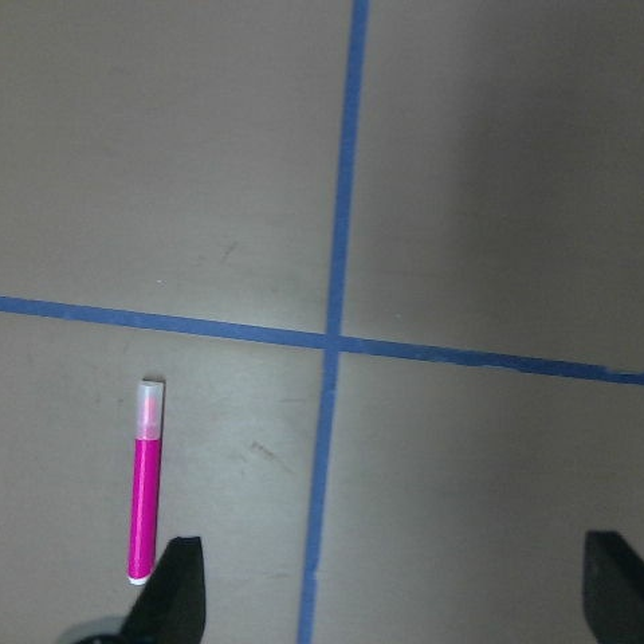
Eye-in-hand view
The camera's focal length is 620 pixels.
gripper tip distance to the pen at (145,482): 11.1 inches
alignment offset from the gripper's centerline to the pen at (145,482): 5.5 inches left, 2.8 inches down
